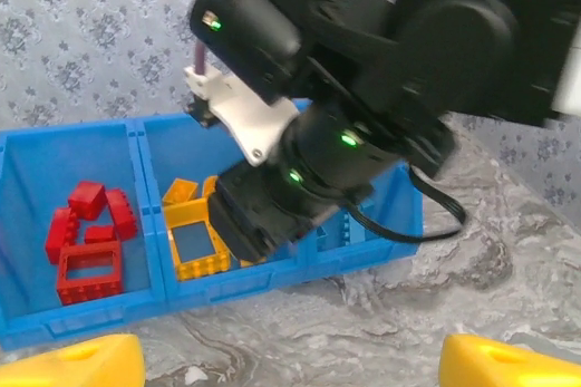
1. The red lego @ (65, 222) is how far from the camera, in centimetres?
About 51.4 cm
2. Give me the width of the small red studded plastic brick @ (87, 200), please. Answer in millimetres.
About 42 mm
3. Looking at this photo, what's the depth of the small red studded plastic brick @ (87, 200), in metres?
About 0.539 m
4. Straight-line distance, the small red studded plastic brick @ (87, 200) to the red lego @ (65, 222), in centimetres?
About 3.9 cm
